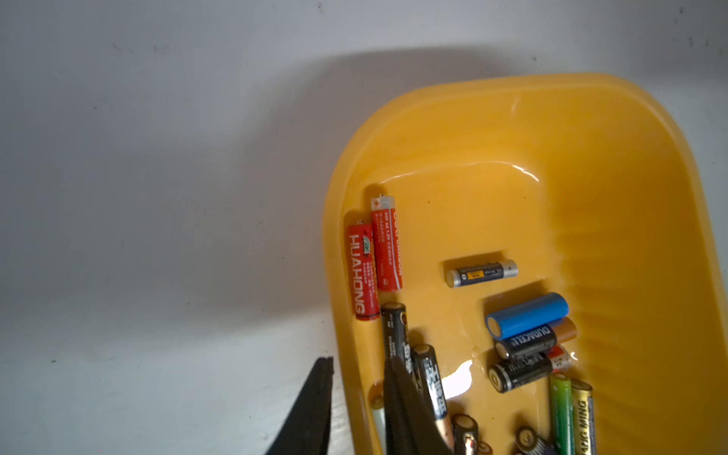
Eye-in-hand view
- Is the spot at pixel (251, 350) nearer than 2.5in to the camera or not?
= no
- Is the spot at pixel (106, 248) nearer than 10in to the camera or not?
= yes
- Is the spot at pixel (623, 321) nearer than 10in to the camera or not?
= yes
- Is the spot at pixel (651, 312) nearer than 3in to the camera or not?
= no
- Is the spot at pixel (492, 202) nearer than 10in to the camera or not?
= yes
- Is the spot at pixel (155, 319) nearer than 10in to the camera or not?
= yes
